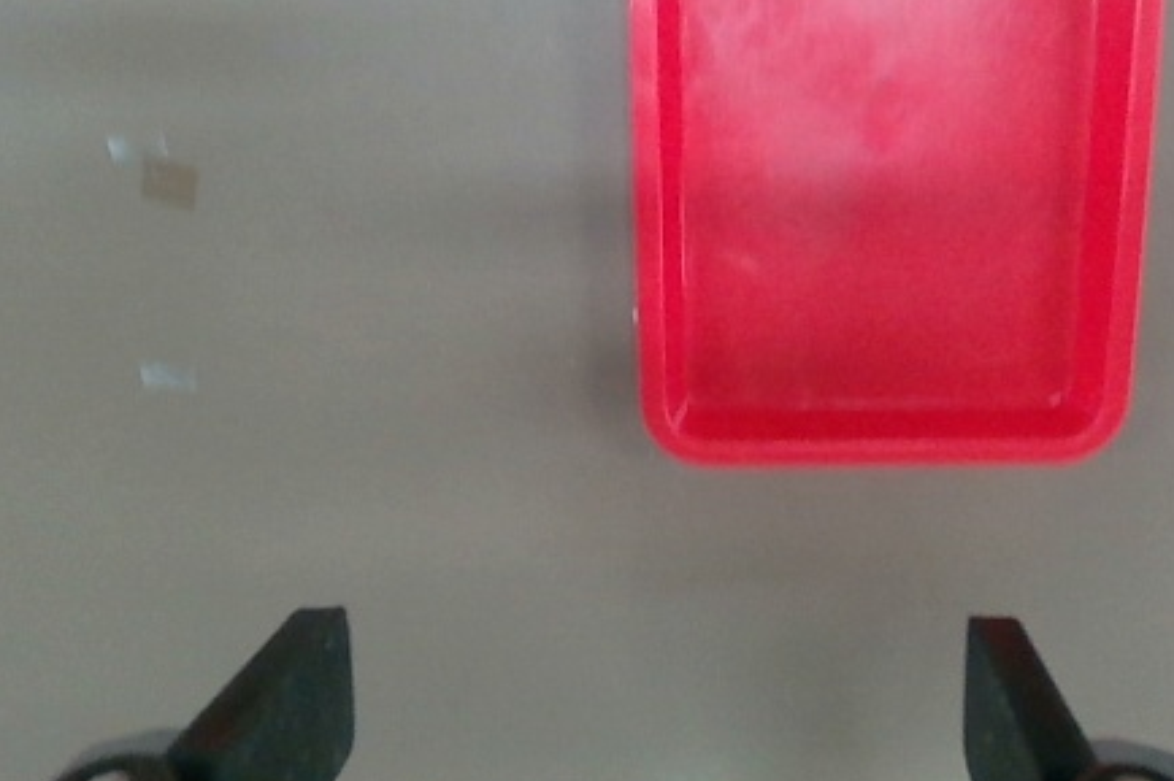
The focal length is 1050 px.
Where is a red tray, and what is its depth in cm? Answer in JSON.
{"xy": [896, 17], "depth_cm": 54.5}
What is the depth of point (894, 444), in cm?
57.0
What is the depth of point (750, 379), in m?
0.594
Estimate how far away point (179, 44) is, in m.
0.549
